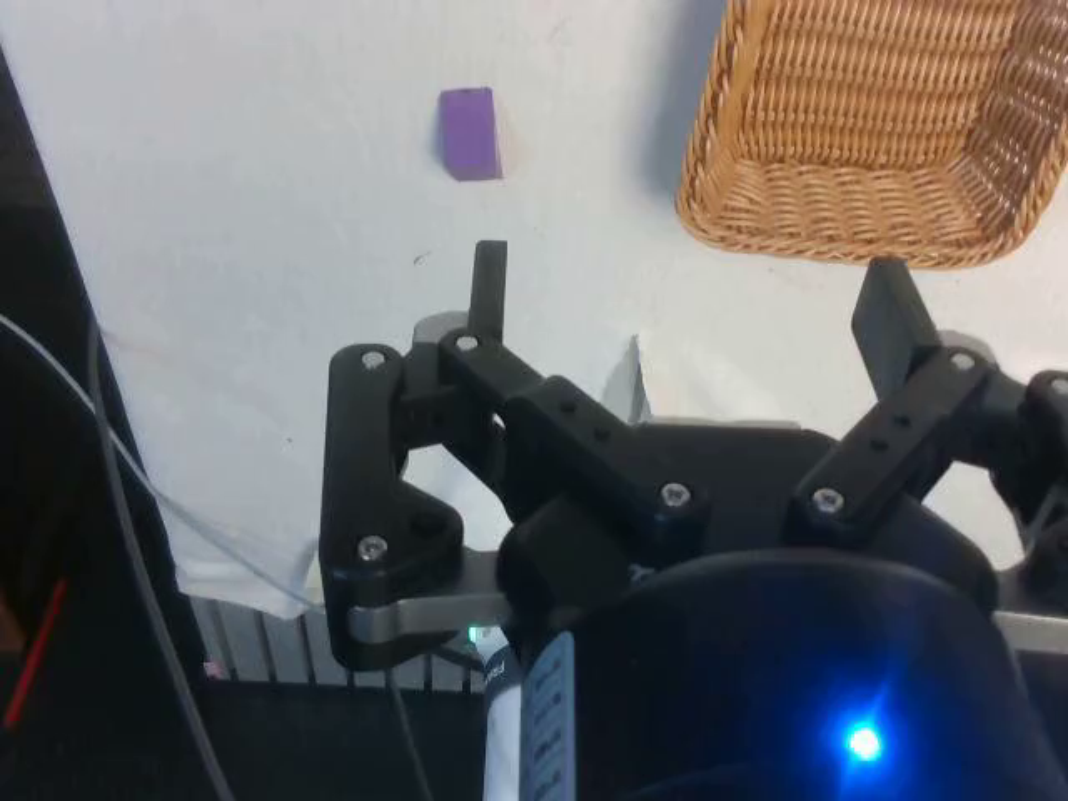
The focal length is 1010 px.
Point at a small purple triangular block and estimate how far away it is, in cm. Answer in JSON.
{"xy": [469, 132], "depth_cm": 56.7}
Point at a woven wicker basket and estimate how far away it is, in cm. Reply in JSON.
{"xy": [835, 232], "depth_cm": 56.5}
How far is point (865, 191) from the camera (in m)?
0.580
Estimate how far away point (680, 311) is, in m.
0.677
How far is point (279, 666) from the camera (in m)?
1.040
